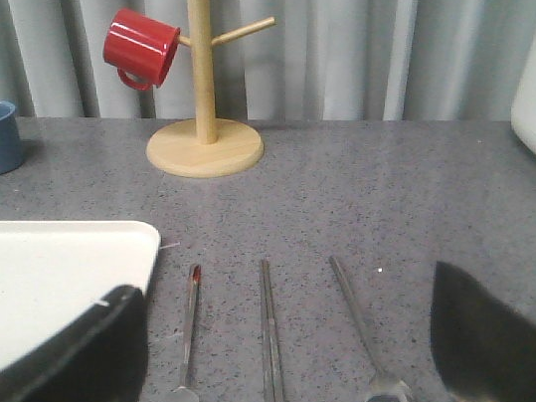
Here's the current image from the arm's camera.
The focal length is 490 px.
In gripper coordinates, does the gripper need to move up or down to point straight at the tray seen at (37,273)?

Down.

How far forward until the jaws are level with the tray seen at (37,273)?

Around 27.6 centimetres.

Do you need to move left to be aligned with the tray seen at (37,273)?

Yes.

